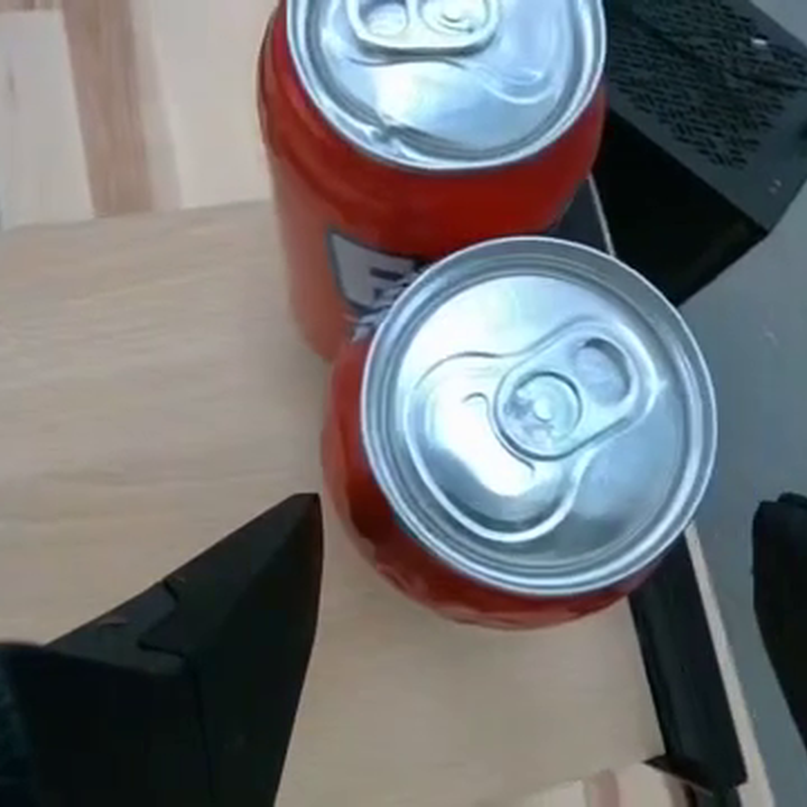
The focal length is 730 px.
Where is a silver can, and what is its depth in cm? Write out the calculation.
Pixel: (449, 81)
Edge pixels: (305, 85), (597, 85)
Size in pixels = 597 − 305 = 292 px
Physical size ≈ 4.8 cm
Depth = focal length × physical size / size in pixels = 730 × 4.8 / 292 = 12.0 cm
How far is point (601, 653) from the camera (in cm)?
22.2
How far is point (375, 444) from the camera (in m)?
0.096
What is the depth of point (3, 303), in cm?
21.5
